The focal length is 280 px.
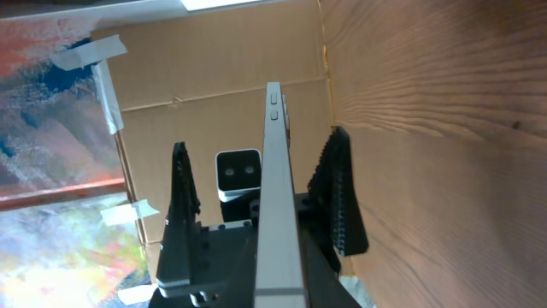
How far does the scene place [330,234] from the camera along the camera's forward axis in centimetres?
20.1

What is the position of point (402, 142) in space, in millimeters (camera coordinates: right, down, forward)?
(202, -16, 424)

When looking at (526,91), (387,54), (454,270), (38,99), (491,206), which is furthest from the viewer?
(38,99)

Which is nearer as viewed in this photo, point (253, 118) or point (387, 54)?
point (387, 54)

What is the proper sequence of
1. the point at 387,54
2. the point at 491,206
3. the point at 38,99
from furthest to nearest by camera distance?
1. the point at 38,99
2. the point at 387,54
3. the point at 491,206

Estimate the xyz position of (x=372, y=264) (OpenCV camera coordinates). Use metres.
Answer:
(0.237, 0.262, 0.646)

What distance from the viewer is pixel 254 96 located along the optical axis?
73.3cm

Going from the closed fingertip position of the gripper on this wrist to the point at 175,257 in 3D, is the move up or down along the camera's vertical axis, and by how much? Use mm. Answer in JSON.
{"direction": "down", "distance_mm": 22}

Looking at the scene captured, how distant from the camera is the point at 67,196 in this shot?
742mm

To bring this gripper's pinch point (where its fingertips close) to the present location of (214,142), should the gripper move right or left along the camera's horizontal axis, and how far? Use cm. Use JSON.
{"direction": "left", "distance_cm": 14.9}

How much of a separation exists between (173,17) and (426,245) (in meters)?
0.74

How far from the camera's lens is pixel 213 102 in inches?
28.66

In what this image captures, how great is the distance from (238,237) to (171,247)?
0.197ft

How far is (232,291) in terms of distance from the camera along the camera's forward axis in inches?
2.67

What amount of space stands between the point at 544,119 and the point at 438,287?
0.928ft

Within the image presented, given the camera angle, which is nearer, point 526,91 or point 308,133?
point 526,91

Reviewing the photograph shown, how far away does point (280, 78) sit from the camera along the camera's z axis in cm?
73.4

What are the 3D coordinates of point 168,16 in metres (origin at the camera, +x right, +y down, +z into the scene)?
(-0.261, -0.347, 0.703)

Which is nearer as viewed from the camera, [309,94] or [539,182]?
[539,182]

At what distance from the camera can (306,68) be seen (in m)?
0.74

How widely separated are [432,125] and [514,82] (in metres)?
0.12

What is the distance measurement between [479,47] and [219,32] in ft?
1.96

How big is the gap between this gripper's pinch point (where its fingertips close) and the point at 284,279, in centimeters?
3.1

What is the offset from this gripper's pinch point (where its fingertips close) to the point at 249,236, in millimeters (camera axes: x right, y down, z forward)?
(-16, 27, 108)

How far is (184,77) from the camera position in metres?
0.72

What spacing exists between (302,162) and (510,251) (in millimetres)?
524

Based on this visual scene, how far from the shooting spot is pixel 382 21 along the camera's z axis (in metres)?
0.43
